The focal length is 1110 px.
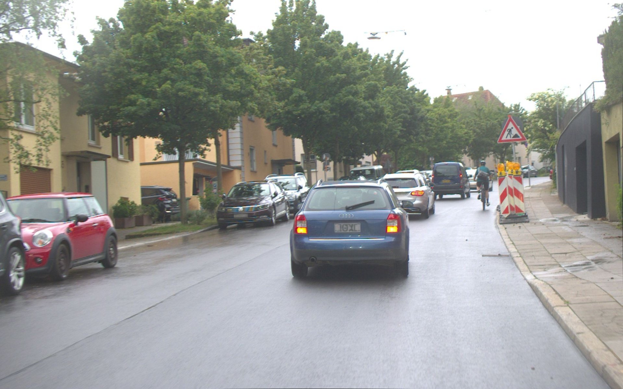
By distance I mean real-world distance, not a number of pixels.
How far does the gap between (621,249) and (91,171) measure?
24.5 meters

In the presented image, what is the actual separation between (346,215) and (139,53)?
21.7 metres

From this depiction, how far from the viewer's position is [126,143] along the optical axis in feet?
141

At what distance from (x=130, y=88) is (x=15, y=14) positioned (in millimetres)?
6422

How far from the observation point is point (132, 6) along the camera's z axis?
36.9 meters

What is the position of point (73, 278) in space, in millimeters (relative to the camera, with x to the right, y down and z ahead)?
(-3685, 1366, 17387)

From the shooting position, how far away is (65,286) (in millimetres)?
15947

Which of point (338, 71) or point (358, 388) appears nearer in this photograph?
point (358, 388)

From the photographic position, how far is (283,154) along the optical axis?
6507cm

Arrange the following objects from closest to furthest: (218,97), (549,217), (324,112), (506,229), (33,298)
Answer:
(33,298), (506,229), (549,217), (218,97), (324,112)

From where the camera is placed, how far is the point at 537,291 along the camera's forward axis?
1355 centimetres

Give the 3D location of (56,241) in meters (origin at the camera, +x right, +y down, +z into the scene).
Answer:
(-3.92, 0.78, 17.27)

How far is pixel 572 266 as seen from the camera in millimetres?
16612

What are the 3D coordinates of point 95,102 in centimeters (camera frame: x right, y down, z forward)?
(-701, -285, 3635)

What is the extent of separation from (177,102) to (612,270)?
937 inches

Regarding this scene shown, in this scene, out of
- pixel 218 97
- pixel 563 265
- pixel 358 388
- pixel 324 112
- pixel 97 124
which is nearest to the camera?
pixel 358 388

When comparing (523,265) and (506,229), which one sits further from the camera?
(506,229)

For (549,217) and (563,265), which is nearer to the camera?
(563,265)

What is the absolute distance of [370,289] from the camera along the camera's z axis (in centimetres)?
1438

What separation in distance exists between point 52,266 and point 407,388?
34.3 feet

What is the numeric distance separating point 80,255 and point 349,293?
598cm

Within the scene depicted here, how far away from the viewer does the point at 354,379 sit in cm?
827

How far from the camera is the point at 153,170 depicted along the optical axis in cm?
5151
